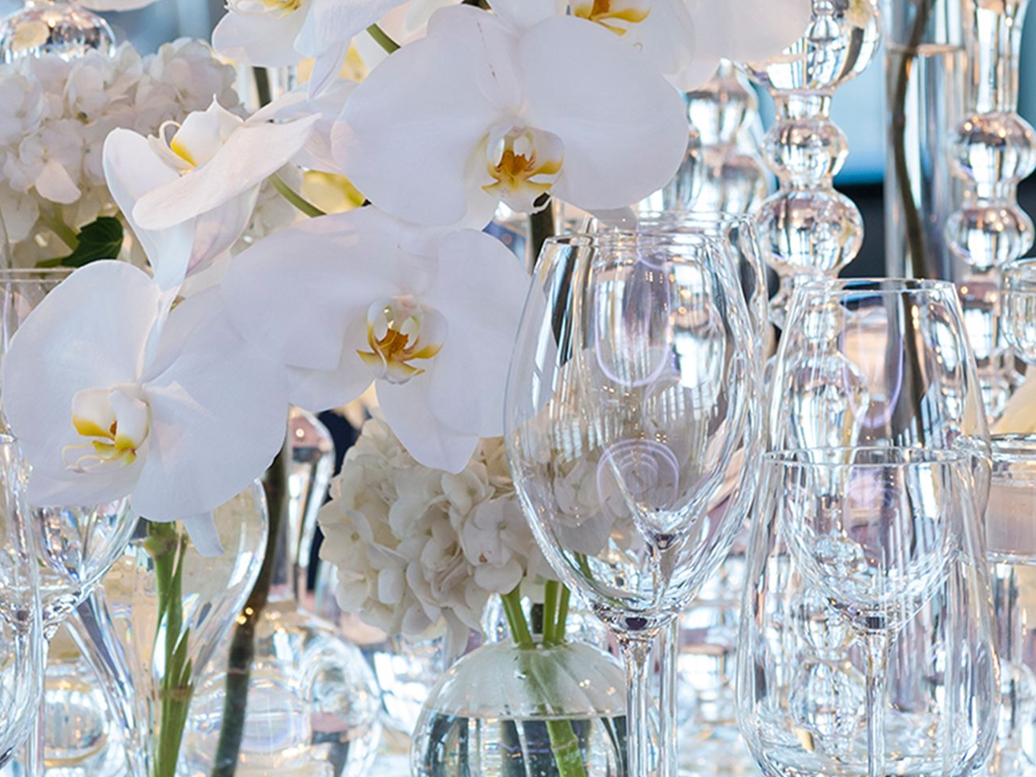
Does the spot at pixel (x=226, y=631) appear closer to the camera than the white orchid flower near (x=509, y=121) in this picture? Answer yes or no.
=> No.
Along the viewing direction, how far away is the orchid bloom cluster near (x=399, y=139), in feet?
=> 4.0
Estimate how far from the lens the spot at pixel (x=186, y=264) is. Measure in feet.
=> 4.0
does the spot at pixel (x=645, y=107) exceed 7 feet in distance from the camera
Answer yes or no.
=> No.
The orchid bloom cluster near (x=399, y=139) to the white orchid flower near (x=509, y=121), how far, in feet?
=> 0.1
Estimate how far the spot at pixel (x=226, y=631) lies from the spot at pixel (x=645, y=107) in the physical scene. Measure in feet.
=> 1.0
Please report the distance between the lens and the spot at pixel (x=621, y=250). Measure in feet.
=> 4.0
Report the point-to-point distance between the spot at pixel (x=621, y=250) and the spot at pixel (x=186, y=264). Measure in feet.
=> 0.4
